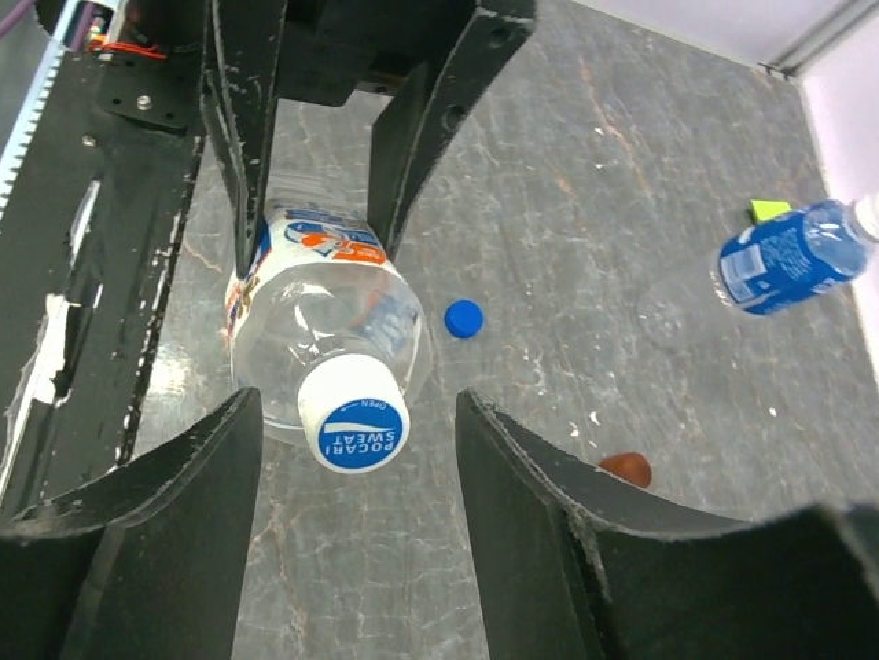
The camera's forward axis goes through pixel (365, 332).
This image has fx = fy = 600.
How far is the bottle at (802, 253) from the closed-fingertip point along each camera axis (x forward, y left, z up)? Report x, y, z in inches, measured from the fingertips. (9.8, -11.7, 2.7)
